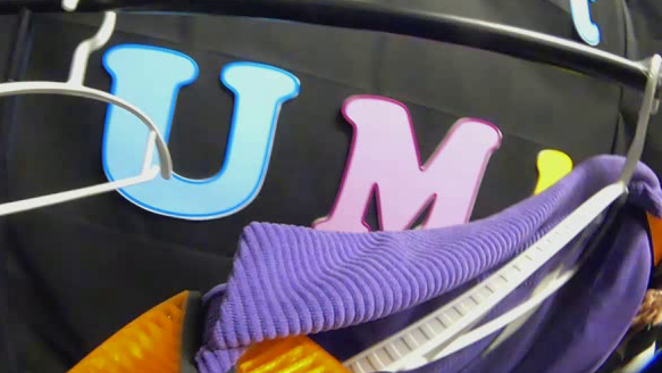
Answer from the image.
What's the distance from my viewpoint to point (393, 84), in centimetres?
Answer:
Its depth is about 62.1 cm.
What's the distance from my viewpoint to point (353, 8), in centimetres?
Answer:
Its depth is about 17.4 cm.
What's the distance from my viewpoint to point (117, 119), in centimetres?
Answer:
Its depth is about 50.7 cm.
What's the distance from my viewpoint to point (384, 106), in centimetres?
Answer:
Its depth is about 61.7 cm.
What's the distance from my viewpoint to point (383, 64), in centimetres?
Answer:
Its depth is about 60.9 cm.
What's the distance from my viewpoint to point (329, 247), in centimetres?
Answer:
Its depth is about 14.3 cm.
